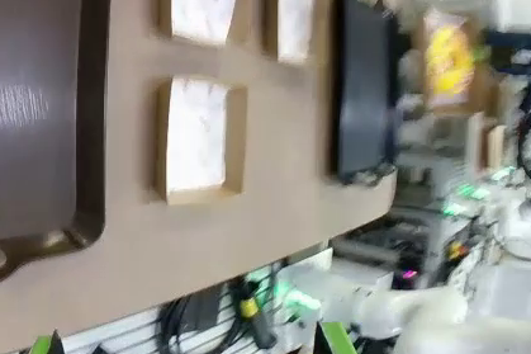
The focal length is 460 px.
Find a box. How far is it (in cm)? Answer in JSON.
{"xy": [200, 111], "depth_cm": 55.9}
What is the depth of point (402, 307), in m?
0.90
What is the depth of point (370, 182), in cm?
91.1
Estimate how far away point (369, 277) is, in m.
2.22
